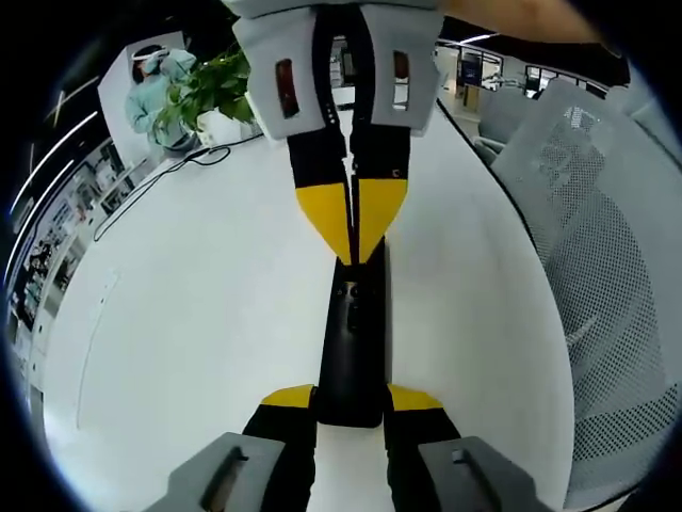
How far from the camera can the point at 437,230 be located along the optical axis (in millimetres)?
204

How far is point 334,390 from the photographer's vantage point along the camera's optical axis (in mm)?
122

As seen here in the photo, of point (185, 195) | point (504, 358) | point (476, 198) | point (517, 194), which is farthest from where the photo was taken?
point (185, 195)

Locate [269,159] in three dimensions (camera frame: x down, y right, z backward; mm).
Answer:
(-206, -153, -352)

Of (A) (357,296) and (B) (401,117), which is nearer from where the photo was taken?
(B) (401,117)

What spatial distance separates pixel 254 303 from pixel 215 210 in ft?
0.619

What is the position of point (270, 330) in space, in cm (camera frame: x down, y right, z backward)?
(4.3, -6.3, -15.8)

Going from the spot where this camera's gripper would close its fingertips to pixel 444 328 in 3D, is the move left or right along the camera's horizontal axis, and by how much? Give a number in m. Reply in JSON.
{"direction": "right", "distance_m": 0.068}

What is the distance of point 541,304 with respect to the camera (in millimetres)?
144

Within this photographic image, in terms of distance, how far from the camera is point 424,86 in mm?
68

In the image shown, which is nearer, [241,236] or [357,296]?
[357,296]

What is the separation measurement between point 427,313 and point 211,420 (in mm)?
182

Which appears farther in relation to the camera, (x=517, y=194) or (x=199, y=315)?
(x=517, y=194)

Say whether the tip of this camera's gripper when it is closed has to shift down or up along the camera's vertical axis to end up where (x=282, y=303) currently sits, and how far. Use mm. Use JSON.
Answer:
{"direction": "up", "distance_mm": 26}

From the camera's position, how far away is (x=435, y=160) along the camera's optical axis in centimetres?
29.5

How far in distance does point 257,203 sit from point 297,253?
0.120m

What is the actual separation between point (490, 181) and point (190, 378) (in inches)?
16.12

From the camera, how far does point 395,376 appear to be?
0.132 m

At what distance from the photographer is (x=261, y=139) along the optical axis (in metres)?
0.452

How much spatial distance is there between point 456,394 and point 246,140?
0.651 meters

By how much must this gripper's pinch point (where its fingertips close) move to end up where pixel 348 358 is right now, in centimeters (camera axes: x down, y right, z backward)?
(0.2, 0.0, -0.7)

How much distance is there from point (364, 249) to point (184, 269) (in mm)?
218

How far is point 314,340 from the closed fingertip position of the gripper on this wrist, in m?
0.036

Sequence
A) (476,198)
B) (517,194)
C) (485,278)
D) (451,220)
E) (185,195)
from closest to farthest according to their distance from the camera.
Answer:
(485,278), (451,220), (476,198), (517,194), (185,195)

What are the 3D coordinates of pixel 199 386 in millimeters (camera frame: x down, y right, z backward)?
(89, -121, -130)

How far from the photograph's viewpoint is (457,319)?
0.149m

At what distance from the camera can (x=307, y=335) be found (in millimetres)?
154
